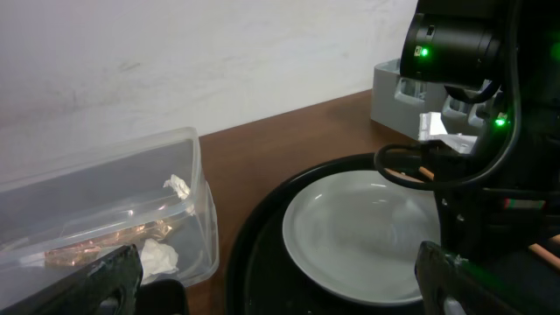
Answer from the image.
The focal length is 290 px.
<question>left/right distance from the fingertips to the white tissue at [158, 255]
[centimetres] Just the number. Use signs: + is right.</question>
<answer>-12.4</answer>
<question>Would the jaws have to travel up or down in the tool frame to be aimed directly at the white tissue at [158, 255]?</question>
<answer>down</answer>
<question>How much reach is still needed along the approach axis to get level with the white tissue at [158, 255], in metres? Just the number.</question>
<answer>0.145</answer>
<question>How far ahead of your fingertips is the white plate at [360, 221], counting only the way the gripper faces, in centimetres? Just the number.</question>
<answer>19.8</answer>
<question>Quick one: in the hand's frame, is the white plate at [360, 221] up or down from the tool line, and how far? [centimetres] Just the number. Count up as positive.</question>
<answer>-14.3</answer>
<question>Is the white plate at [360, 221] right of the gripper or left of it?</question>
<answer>right</answer>
